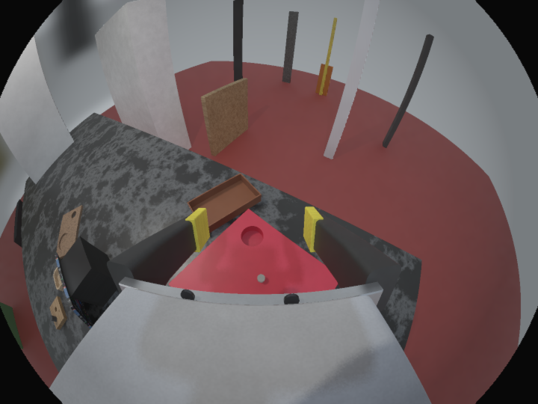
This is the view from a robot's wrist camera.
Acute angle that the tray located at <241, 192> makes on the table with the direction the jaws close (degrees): 38°
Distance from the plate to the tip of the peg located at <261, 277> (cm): 0.8 centimeters
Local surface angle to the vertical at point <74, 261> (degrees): 90°
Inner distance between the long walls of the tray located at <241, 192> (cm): 6.7 centimeters
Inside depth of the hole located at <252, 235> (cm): 1.6 centimeters
